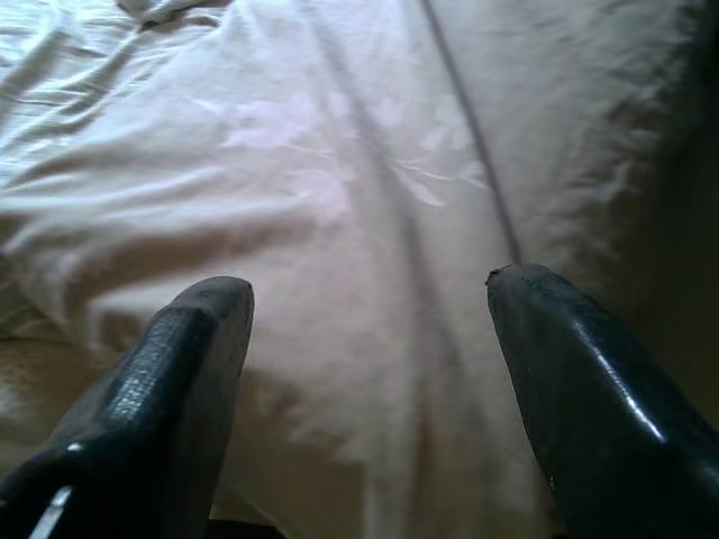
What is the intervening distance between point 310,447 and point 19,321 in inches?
6.83

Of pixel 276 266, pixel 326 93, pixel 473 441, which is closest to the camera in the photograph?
pixel 473 441

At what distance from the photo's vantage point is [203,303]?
7.7 cm

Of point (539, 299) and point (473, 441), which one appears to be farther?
point (473, 441)

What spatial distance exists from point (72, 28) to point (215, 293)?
502mm

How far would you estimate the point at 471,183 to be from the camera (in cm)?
18.1

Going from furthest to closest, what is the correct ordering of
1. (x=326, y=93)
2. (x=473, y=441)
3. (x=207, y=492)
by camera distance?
(x=326, y=93), (x=473, y=441), (x=207, y=492)

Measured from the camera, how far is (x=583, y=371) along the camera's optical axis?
0.215ft

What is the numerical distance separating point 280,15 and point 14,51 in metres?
0.339

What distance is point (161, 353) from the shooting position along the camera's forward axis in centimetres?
6.3

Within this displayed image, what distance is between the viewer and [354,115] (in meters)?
0.209

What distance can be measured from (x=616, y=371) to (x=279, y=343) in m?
0.126

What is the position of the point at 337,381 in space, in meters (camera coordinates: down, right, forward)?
(0.040, -0.007, 0.159)

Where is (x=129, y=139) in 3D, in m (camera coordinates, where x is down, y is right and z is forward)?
(-0.064, -0.113, 0.220)

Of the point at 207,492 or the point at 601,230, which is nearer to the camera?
the point at 207,492

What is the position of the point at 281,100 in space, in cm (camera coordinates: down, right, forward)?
(-8.4, -3.8, 22.3)

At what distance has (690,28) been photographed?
0.228 meters

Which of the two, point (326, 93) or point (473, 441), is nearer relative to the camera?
point (473, 441)

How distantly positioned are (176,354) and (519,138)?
0.577 ft

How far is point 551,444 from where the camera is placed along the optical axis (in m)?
0.075

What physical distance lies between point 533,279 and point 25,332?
256 millimetres

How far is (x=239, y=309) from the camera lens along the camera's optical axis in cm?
9.1

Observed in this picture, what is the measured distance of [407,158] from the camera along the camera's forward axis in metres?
0.192
